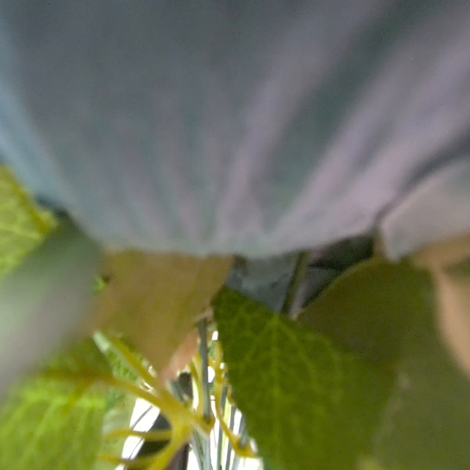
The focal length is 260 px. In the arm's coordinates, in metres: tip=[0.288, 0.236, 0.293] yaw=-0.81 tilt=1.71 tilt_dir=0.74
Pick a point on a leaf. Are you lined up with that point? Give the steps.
Leaf: at (312, 436)
Where the gripper would land if it went straight down: (222, 384)
Gap right in the picture ~ 0.023 m
Gap up in the picture ~ -0.032 m
Picture right, in the arm's axes = (cos(yaw), sin(yaw)) = (cos(-0.81), sin(-0.81)) = (0.689, -0.724)
Picture up, in the arm's axes = (-sin(yaw), cos(yaw)) = (0.724, 0.689)
Move = gap right * picture right + gap up * picture up = 0.023 * (0.689, -0.724) + (-0.032) * (0.724, 0.689) = (-0.007, -0.039) m
New position = tip + move = (0.288, 0.236) + (-0.007, -0.039) = (0.281, 0.197) m
Distance to move = sqrt((-0.007)**2 + (-0.039)**2) = 0.040 m
Lined up (within 0.02 m)? 0.040 >= 0.02, so no
